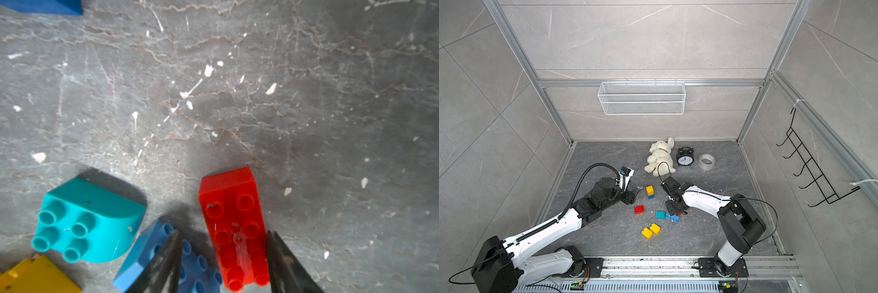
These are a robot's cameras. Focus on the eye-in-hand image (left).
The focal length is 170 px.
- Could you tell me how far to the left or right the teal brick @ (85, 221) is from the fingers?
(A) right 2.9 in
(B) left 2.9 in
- B
